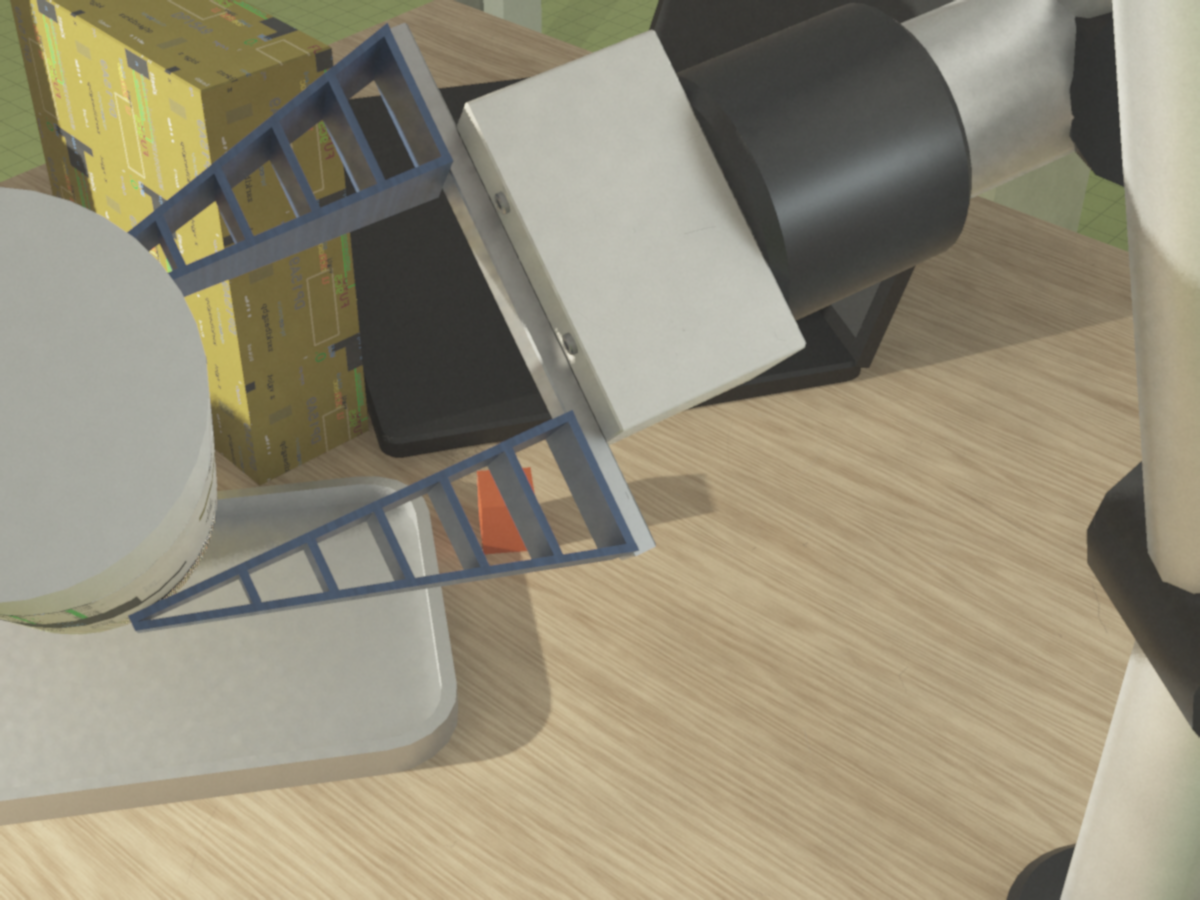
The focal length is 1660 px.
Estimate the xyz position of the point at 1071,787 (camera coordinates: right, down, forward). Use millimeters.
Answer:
(176, 126, 619)

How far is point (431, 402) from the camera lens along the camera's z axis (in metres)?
0.787

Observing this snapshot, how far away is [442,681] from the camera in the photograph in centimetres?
64.1

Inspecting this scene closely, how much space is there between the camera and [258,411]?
0.733m

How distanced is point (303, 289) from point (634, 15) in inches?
90.95

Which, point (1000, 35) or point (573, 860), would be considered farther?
point (573, 860)

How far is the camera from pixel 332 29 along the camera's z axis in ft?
9.368

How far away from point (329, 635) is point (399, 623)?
0.094 feet

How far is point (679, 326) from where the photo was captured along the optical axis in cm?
35.9

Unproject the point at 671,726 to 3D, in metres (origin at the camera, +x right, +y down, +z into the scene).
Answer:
(0.028, 0.107, 0.642)

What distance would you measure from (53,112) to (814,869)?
47.1 cm

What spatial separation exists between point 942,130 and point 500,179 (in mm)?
99

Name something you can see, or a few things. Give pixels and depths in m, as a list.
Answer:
- bottle (95,422): 0.237 m

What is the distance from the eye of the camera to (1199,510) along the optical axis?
0.395 metres

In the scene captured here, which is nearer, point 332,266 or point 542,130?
point 542,130

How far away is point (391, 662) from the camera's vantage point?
26.12 inches

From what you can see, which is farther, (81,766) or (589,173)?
(81,766)

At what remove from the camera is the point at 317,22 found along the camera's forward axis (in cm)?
287.8
